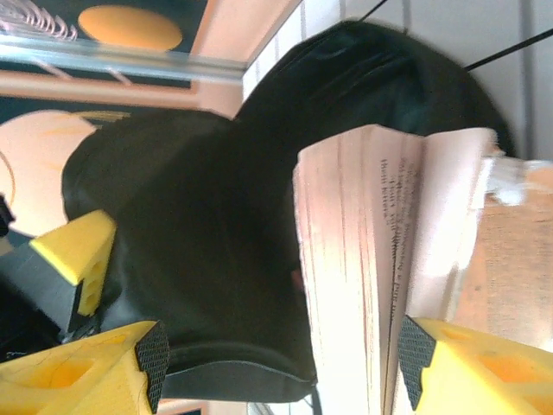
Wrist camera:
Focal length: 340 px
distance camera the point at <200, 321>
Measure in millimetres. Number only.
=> 220
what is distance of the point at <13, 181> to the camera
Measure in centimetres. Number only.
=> 66
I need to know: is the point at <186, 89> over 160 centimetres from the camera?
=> no
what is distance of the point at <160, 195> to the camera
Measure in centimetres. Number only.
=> 24
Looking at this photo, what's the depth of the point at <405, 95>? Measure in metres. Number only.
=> 0.30
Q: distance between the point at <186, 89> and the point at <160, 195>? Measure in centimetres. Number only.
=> 62
